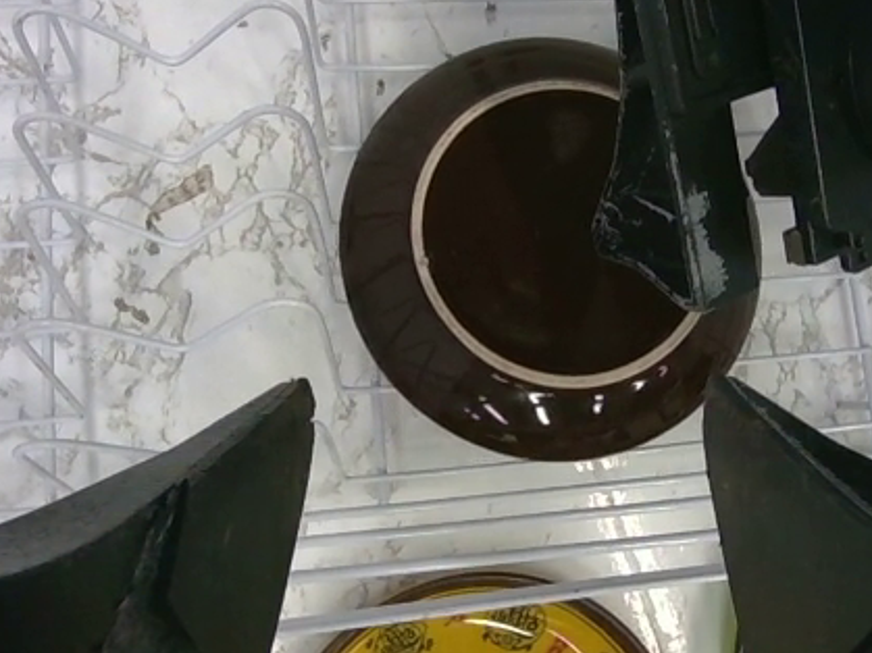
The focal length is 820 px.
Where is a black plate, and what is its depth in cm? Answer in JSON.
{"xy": [525, 342], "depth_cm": 25.3}
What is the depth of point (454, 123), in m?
0.26
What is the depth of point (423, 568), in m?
0.30
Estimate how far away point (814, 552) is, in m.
0.09
